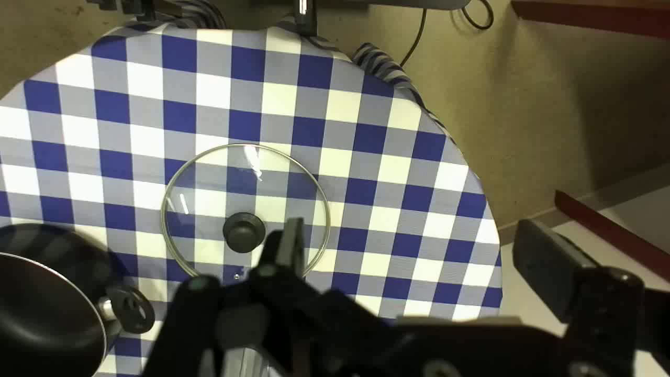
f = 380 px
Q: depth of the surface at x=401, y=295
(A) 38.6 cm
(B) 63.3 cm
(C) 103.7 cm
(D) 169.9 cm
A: B
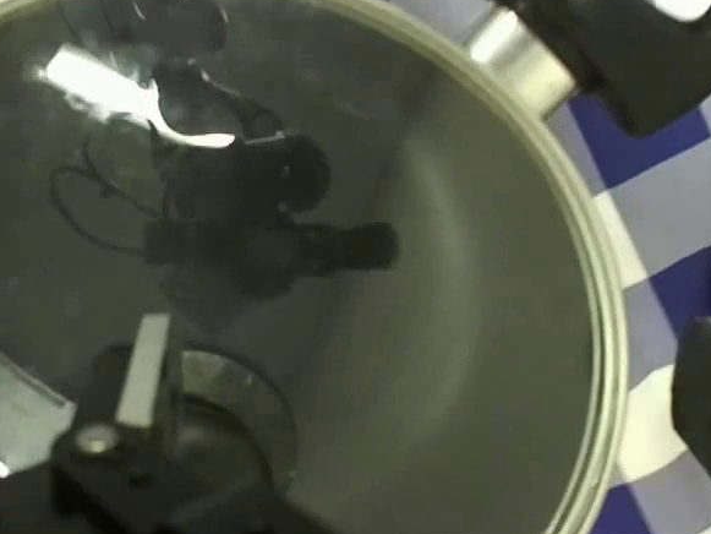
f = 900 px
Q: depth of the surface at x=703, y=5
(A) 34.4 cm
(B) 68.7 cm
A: A
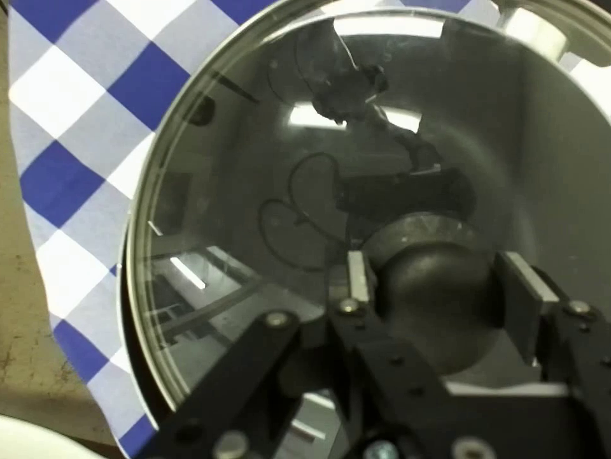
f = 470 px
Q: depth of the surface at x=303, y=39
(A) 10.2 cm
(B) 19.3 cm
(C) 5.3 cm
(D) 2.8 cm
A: B
